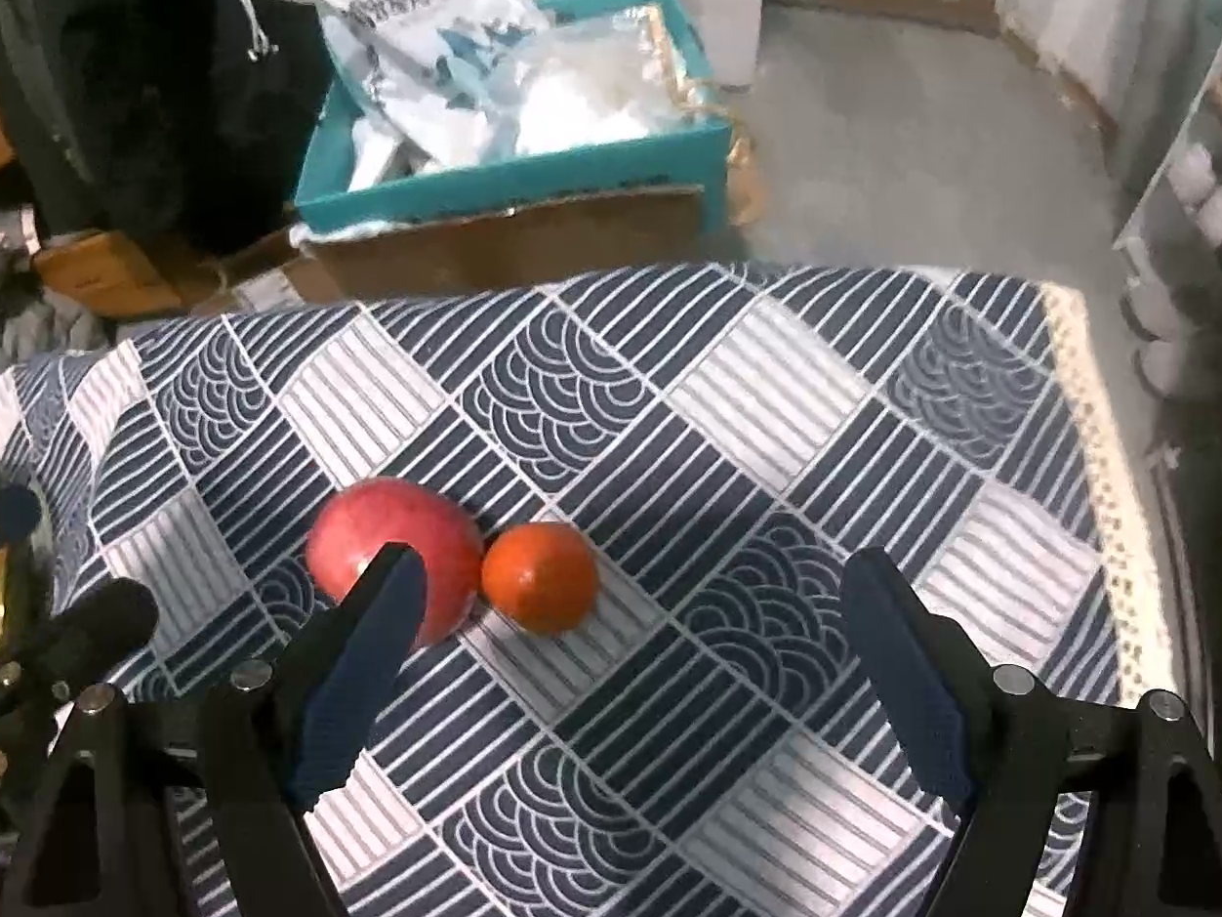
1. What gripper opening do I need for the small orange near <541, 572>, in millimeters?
45 mm
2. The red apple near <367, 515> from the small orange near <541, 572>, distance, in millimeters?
68 mm
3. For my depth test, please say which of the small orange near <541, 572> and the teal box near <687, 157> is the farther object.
the teal box
